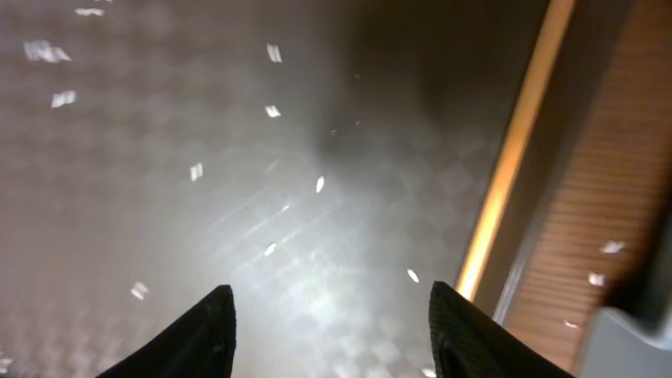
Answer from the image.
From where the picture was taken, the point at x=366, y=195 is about 151mm away.
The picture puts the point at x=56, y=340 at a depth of 188mm.
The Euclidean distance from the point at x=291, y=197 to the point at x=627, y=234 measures 152mm.
